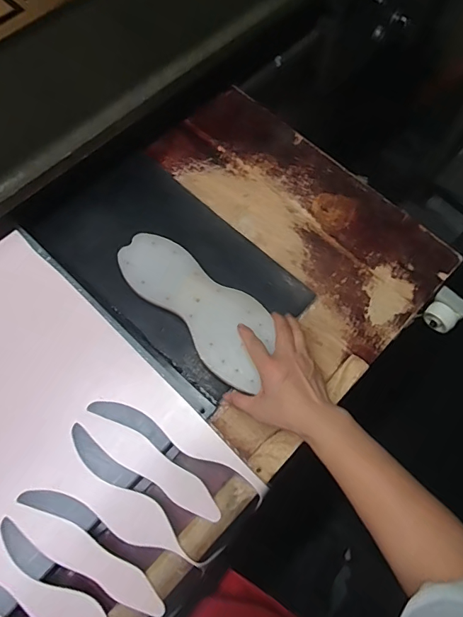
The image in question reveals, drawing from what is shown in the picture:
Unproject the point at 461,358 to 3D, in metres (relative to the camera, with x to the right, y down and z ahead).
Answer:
(0.640, 0.139, 1.192)

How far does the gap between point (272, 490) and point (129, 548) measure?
725 millimetres

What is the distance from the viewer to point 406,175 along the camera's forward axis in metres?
1.52

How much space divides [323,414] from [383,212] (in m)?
0.34

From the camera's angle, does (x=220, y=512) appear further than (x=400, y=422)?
No

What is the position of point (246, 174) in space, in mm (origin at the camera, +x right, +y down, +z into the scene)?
(23, -205, 657)

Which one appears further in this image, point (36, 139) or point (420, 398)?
point (420, 398)

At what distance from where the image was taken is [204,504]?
46.6 centimetres

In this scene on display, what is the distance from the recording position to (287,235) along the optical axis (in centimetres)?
61.8

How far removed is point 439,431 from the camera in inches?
44.42

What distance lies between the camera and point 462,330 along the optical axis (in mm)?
1213

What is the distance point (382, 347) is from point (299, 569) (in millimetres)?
846

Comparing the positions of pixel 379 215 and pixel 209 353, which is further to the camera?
pixel 379 215

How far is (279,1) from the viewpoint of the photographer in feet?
2.12

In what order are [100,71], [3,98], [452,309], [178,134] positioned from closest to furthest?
[3,98] → [100,71] → [452,309] → [178,134]

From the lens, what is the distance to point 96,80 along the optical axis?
52.0 cm

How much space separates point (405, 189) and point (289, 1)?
1039mm

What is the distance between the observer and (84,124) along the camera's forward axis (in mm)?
545

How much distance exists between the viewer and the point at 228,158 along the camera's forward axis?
0.66 meters

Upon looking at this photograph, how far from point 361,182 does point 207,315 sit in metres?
0.32

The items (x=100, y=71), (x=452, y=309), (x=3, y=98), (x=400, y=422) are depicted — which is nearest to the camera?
(x=3, y=98)

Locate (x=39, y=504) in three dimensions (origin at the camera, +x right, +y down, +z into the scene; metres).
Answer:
(-0.208, 0.213, 0.465)

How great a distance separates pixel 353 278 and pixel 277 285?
0.11 m
